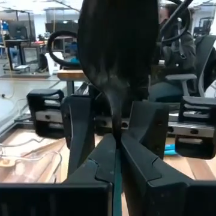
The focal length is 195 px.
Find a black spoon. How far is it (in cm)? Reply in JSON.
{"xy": [115, 54], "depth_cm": 10.2}
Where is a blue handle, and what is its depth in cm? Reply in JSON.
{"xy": [115, 129], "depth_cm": 11.1}
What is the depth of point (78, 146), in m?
0.147
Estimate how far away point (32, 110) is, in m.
0.207
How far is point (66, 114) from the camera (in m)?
0.177
